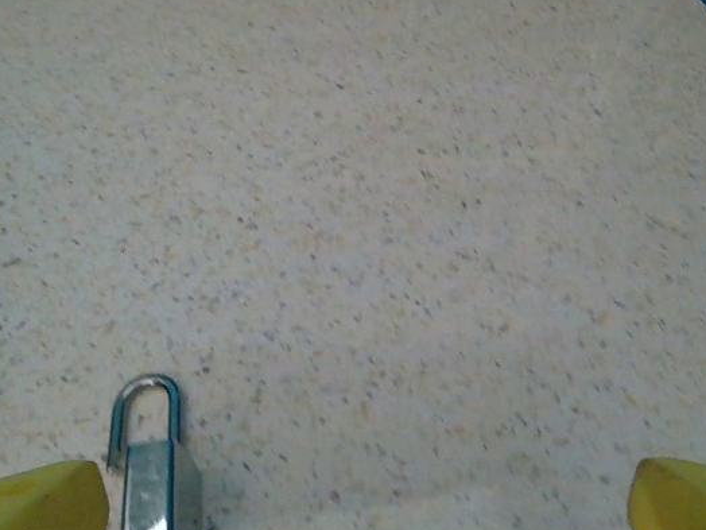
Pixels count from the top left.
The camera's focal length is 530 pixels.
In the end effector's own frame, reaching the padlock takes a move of 53 millimetres to the left, 37 millimetres down and 32 millimetres forward.
